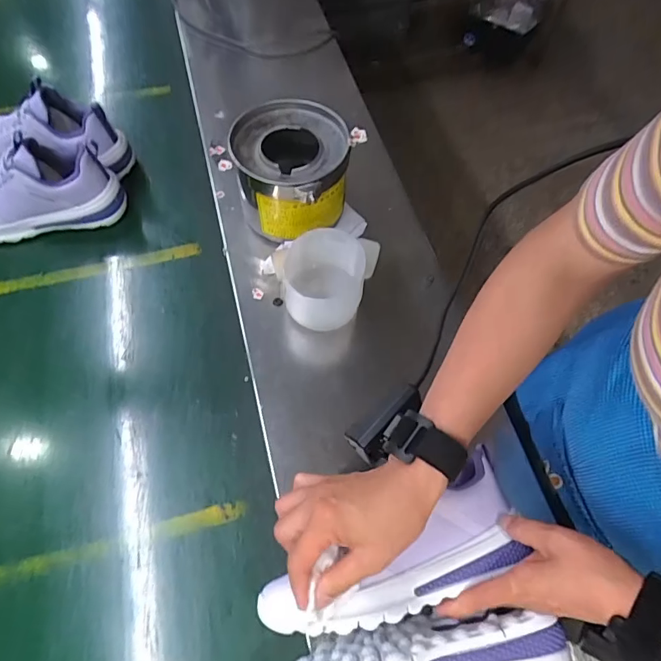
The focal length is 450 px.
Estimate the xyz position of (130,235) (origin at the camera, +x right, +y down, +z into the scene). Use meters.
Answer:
(-0.311, -0.147, 0.697)

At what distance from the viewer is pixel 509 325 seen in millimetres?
328

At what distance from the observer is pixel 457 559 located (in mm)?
367

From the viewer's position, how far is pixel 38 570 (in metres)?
0.441

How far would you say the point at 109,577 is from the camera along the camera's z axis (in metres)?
0.441

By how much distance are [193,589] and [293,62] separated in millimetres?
870

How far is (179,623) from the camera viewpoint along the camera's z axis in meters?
0.428

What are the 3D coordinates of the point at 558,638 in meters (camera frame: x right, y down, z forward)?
(0.176, 0.237, 0.348)

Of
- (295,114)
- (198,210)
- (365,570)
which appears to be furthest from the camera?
(198,210)

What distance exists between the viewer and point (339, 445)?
47.8 cm

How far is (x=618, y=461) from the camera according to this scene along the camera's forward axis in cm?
40.6

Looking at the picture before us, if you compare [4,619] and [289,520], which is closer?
[289,520]

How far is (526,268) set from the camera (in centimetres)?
32.2

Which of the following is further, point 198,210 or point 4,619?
point 198,210

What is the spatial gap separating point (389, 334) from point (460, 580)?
276mm

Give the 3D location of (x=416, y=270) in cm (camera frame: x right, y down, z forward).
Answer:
(11.4, -8.0, 59.6)

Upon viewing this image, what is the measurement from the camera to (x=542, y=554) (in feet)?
1.113

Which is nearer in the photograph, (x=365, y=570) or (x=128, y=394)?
(x=365, y=570)

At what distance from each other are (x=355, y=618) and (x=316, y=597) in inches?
1.41

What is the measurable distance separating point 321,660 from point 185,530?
184mm

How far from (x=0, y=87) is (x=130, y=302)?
2.539 feet

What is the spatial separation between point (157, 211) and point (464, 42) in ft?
5.328

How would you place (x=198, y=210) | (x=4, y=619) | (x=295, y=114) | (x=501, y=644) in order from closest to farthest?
(x=501, y=644), (x=4, y=619), (x=295, y=114), (x=198, y=210)
